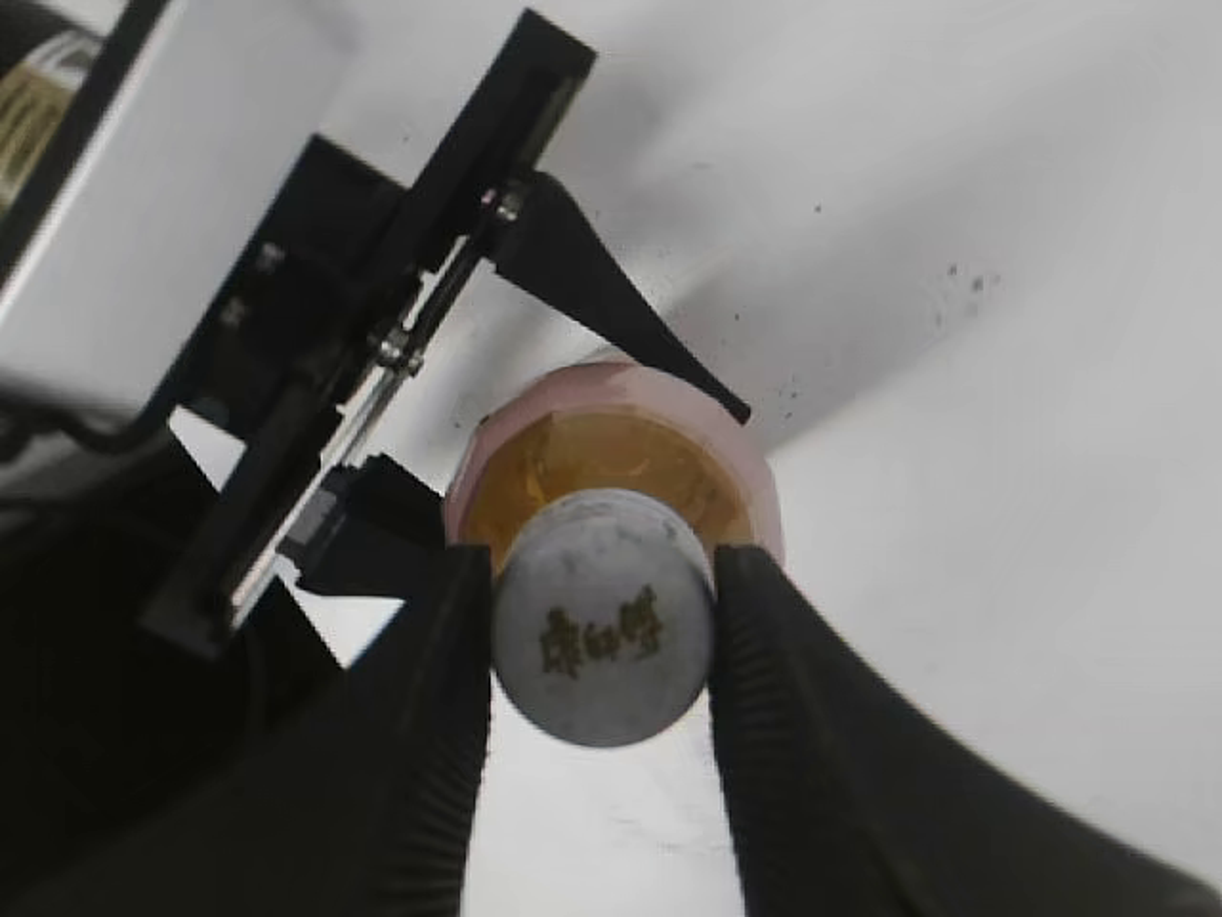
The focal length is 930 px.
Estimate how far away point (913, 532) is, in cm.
32.7
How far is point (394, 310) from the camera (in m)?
0.19
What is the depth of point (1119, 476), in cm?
31.9
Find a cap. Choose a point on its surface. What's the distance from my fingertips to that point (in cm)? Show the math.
Where the fingertips would meet: pixel (606, 619), depth ≈ 12.1 cm
Cap: pixel (600, 635), depth ≈ 10.9 cm
Forward = object depth - fingertip depth = 10.9 - 12.1 = -1.2 cm
Right of the fingertips ≈ -0.1 cm
Down from the fingertips ≈ -0.1 cm
Total distance = √(forward² + right² + down²) = √((-1.2)² + (-0.1)² + (-0.1)²) = 1.2 cm
